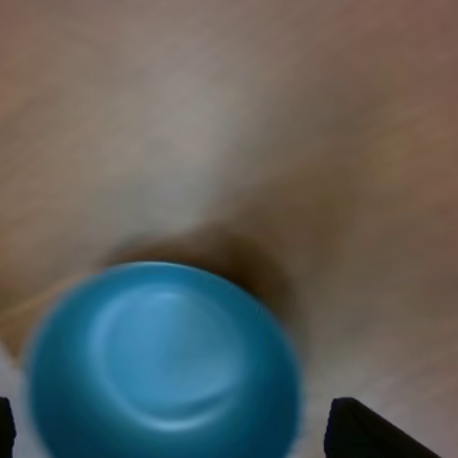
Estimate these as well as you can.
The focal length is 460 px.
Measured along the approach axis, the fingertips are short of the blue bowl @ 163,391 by 19.7 cm.
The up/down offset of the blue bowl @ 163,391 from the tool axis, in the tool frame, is 16.2 cm down.
